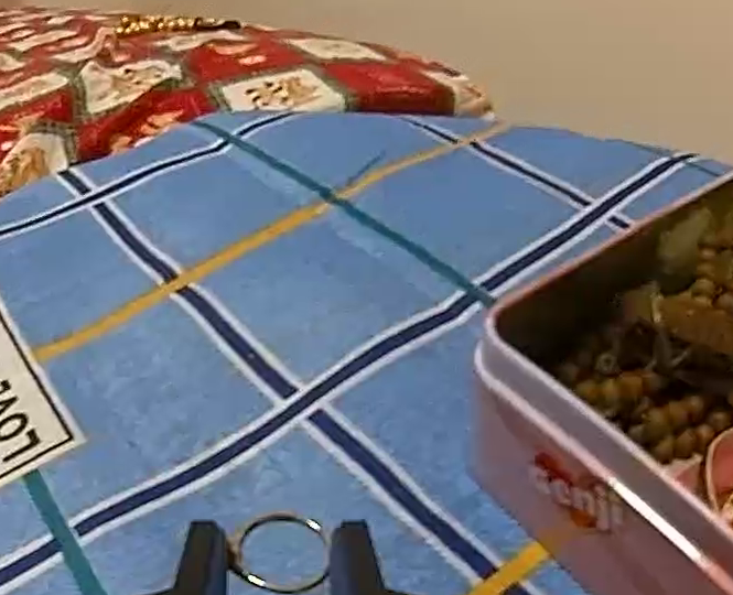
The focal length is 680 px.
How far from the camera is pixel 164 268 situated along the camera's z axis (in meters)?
0.253

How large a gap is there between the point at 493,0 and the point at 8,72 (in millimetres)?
1060

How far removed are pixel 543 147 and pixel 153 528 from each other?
25.0 cm

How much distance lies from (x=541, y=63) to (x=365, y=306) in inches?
49.91

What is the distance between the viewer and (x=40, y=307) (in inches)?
9.29

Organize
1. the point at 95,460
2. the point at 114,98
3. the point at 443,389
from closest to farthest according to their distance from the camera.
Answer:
1. the point at 95,460
2. the point at 443,389
3. the point at 114,98

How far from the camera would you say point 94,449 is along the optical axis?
0.185 metres

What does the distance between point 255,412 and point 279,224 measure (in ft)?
0.324

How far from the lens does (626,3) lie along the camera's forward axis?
1.144 m

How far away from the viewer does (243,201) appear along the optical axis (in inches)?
11.24

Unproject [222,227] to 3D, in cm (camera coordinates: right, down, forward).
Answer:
(-5.9, -2.9, 27.2)

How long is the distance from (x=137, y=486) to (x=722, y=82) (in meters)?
1.262

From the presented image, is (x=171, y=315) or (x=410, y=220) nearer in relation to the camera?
(x=171, y=315)

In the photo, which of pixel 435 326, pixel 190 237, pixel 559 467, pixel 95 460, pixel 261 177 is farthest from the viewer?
pixel 261 177

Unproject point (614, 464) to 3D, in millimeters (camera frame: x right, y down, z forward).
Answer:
(52, 33, 130)

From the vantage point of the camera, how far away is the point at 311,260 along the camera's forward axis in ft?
0.833

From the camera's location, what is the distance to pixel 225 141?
0.328 m

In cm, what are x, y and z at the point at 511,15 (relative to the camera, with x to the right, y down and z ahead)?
(32.0, -59.5, 132.1)

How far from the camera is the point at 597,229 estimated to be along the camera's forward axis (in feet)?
0.877

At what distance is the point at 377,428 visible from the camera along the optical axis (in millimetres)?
191

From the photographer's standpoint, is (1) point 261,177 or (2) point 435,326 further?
(1) point 261,177

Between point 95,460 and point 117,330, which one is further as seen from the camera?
point 117,330

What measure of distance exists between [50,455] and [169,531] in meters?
0.049
